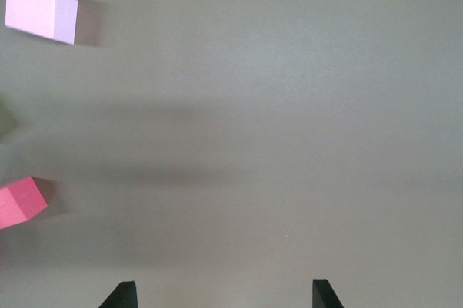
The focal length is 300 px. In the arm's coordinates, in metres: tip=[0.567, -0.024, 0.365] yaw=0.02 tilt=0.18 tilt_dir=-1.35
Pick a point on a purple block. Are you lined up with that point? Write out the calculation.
Purple block: pixel (41, 14)
Where the gripper would land: (228, 150)
Error right in the picture ≈ -0.240 m
Error up in the picture ≈ 0.200 m
Picture right, in the arm's axes = (cos(yaw), sin(yaw)) = (cos(0.02), sin(0.02)) = (1.000, 0.020)
Picture up, in the arm's axes = (-sin(yaw), cos(yaw)) = (-0.020, 1.000)
Move = error right × picture right + error up × picture up = -0.240 × (1.000, 0.020) + 0.200 × (-0.020, 1.000) = (-0.244, 0.195) m
Goal = tip + move = (0.567, -0.024) + (-0.244, 0.195) = (0.323, 0.171) m
Length of the move = √((-0.244)² + 0.195²) = 0.312 m
Lined up (within 0.02 m)? 0.312 ≥ 0.02, so no
